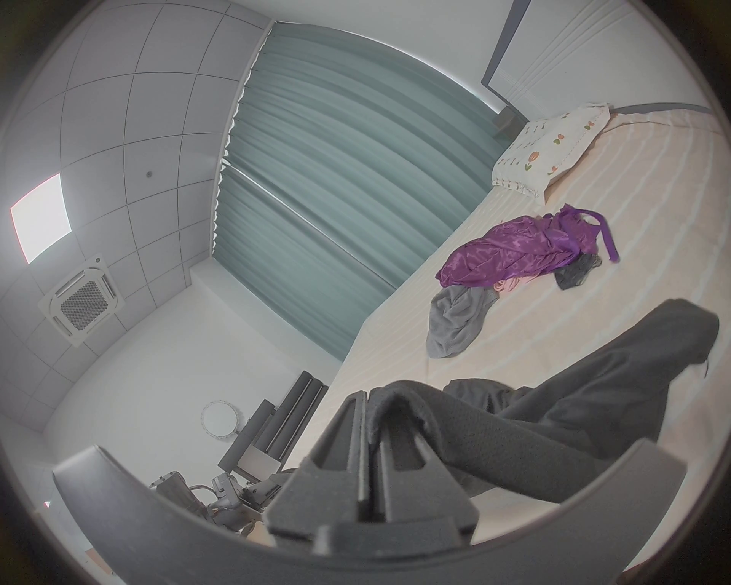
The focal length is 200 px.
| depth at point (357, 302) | 2.21m |
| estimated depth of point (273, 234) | 2.09m |
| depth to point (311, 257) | 2.09m |
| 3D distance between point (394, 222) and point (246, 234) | 1.90m |
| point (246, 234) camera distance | 2.25m |
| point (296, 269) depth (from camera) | 2.25m |
